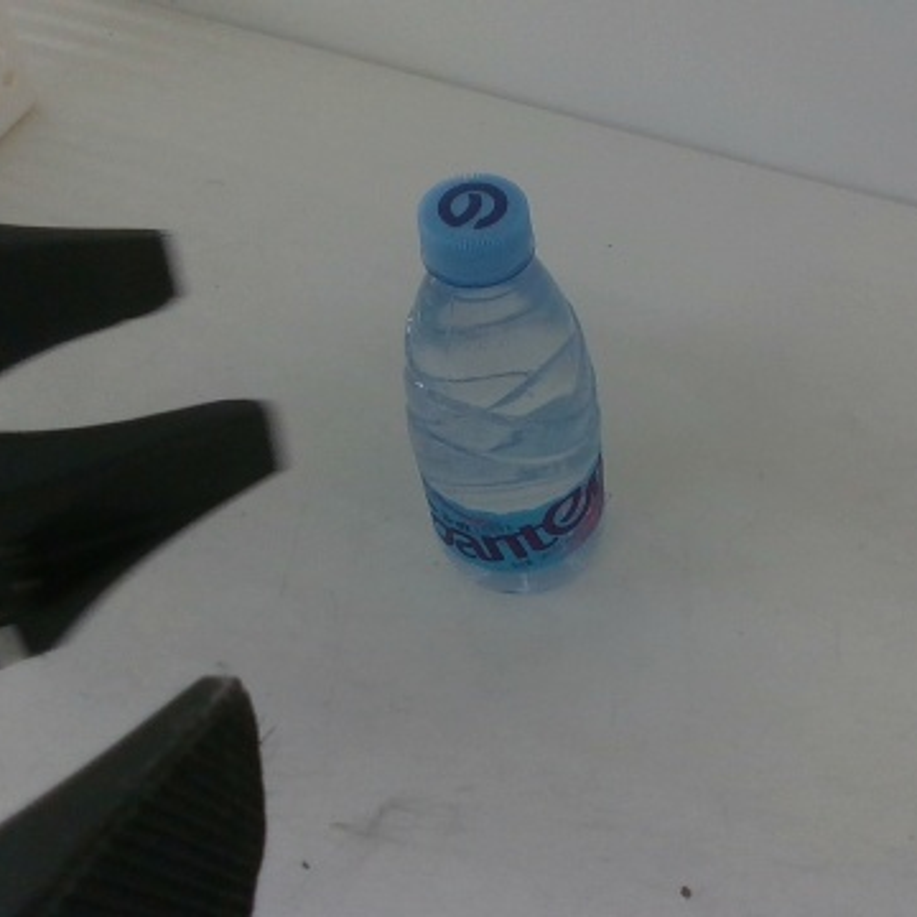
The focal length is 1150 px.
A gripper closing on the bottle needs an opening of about 5.8 centimeters.
